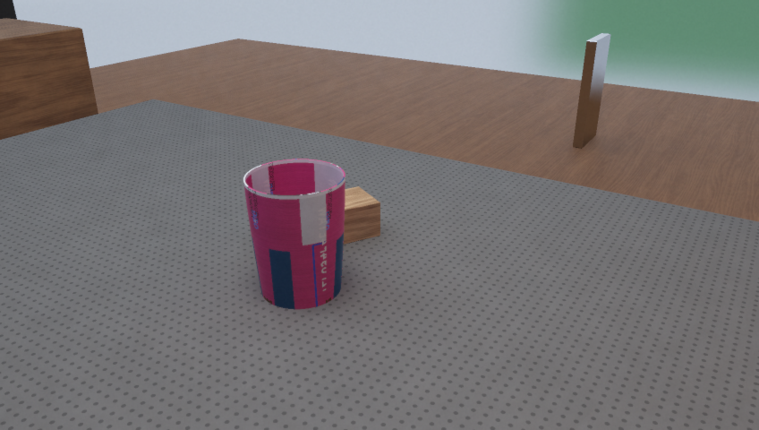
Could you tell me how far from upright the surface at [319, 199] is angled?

roughly 2°

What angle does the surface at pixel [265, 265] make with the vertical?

roughly 4°

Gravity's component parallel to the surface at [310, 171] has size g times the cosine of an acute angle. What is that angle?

roughly 2°

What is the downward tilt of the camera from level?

roughly 25°

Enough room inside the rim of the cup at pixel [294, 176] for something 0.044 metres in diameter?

yes

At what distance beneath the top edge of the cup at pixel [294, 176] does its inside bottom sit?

roughly 0.114 metres

